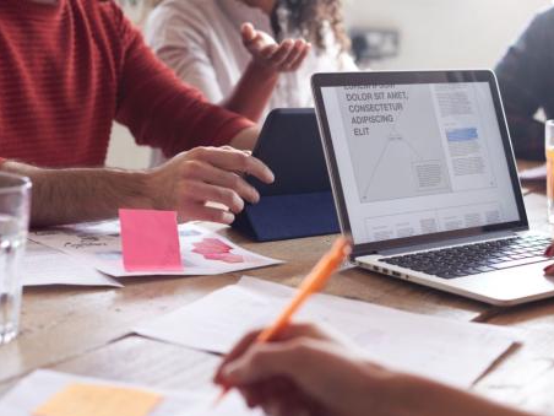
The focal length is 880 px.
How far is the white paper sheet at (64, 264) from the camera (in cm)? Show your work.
Edges: (21, 282), (119, 283)
Actual size ≈ 11.7 cm
Apparent size = √((119 − 21)² + (283 − 282)²) = 98 px
Depth = focal length × actual size ÷ apparent size = 880 × 11.7 ÷ 98 = 105.1 cm
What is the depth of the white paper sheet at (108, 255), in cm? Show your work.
Edges: (34, 233), (282, 262)
Actual size ≈ 33.9 cm
Apparent size = √((282 − 34)² + (262 − 233)²) = 250 px
Depth = focal length × actual size ÷ apparent size = 880 × 33.9 ÷ 250 = 119.3 cm
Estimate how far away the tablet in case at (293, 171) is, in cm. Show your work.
Edges: (285, 108), (285, 239)
Actual size ≈ 19.8 cm
Apparent size = 239 − 108 = 131 px
Depth = focal length × actual size ÷ apparent size = 880 × 19.8 ÷ 131 = 133.0 cm
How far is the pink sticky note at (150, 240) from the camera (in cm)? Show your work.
Edges: (120, 240), (179, 240)
Actual size ≈ 7.5 cm
Apparent size = 179 − 120 = 59 px
Depth = focal length × actual size ÷ apparent size = 880 × 7.5 ÷ 59 = 111.9 cm
